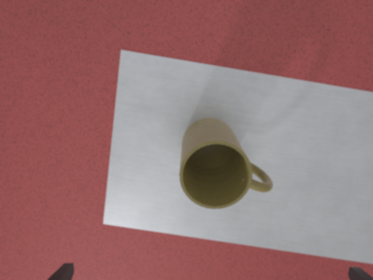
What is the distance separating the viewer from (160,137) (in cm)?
38.9

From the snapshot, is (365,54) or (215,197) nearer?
(215,197)

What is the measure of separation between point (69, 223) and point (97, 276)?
0.09 m

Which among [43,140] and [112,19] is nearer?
[112,19]

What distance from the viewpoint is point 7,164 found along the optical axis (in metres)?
0.40

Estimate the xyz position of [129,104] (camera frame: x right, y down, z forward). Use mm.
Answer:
(-69, -43, 378)

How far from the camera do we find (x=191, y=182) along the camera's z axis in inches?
12.86

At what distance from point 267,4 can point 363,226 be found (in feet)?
1.03

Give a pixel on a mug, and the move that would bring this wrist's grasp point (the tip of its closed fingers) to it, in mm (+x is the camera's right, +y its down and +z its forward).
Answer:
(217,166), offset (30, -16, 274)

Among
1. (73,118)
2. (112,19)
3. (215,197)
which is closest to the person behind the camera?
(215,197)

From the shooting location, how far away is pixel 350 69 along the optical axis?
36.6 centimetres

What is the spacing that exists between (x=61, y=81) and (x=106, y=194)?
0.504 feet

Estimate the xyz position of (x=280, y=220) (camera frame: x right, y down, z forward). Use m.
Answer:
(0.127, 0.108, 0.418)

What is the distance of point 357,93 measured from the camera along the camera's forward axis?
1.220 ft

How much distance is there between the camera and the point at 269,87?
0.37 meters

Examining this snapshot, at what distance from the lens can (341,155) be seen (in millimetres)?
393

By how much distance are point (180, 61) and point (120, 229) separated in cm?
23.8

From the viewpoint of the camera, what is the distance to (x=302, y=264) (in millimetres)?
437
